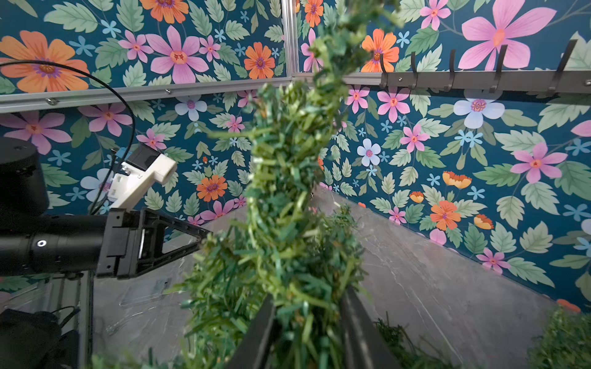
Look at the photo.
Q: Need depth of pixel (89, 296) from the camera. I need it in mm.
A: Close to 474 mm.
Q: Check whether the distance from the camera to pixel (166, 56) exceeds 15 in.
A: Yes.
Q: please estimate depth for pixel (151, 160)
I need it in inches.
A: Somewhere near 10.4 in.
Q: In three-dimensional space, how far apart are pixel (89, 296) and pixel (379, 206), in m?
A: Close to 0.809 m.
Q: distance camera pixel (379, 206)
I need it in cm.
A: Somewhere near 71.4 cm.
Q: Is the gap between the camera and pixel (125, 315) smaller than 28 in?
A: Yes.
